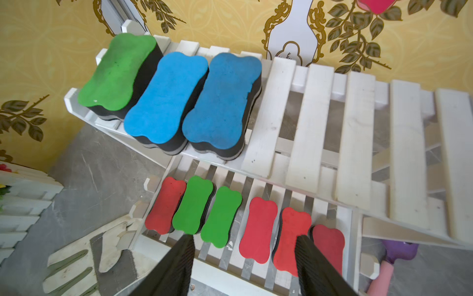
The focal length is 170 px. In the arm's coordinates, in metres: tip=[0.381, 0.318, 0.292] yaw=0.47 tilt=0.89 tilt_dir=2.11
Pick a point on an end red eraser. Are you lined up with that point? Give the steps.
End red eraser: pixel (165, 205)
Spot straight below the gripper: (250, 236)
Gap right in the image ≈ -0.119 m
Gap up in the image ≈ 0.036 m
Image right, in the arm's axes = (cos(yaw), sin(yaw)) = (cos(0.47), sin(0.47)) = (0.892, 0.453)
Image up, in the arm's axes = (-sin(yaw), cos(yaw)) = (-0.453, 0.892)
Move = gap right · image right + gap up · image up = -0.119 · (0.892, 0.453) + 0.036 · (-0.453, 0.892) = (-0.122, -0.022) m
Target = tip + move = (0.381, 0.318) + (-0.122, -0.022) = (0.259, 0.296) m
Length of the move = √((-0.122)² + (-0.022)²) = 0.124 m
Lined up (within 0.02 m)? 0.124 ≥ 0.02, so no
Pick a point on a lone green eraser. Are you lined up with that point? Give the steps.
Lone green eraser: pixel (117, 74)
Spot straight below the gripper: (250, 236)
Gap right in the image ≈ -0.093 m
Gap up in the image ≈ 0.106 m
Image right, in the arm's axes = (cos(yaw), sin(yaw)) = (cos(0.47), sin(0.47)) = (0.892, 0.453)
Image up, in the arm's axes = (-sin(yaw), cos(yaw)) = (-0.453, 0.892)
Move = gap right · image right + gap up · image up = -0.093 · (0.892, 0.453) + 0.106 · (-0.453, 0.892) = (-0.131, 0.052) m
Target = tip + move = (0.381, 0.318) + (-0.131, 0.052) = (0.250, 0.370) m
Length of the move = √((-0.131)² + 0.052²) = 0.141 m
Lined up (within 0.02 m)? 0.141 ≥ 0.02, so no
